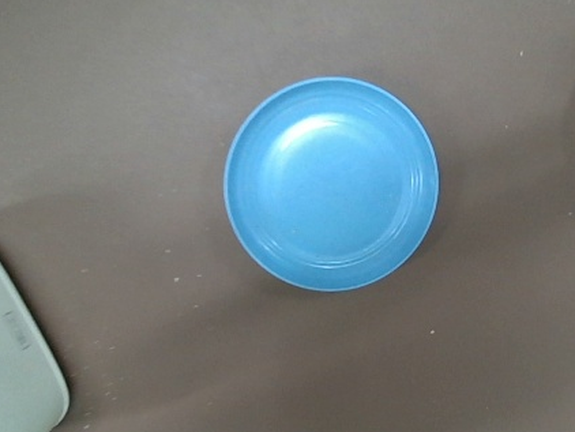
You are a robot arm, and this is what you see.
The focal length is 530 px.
How far into the scene is the point at column 549, row 220, counting from the camera? Use cm. Number only.

51.9

How far is the point at column 367, row 131 located from the point at column 549, row 220? Use cm. Number only.

20.9

I'd like the distance from the camera to the point at column 146, row 91. Use cm. Number only.

50.1

Let me know whether the point at column 128, row 181 is farther from the camera than 83 cm.

no

What is the direct line distance between the point at column 128, row 181 and the point at column 146, row 91? Use cm. Number only.

8.5

The point at column 474, row 21 is how far from the camera? Use cm. Number only.

48.5

How far is the point at column 248, row 17 from me, looking through this camera? Use cm. Number only.

48.8

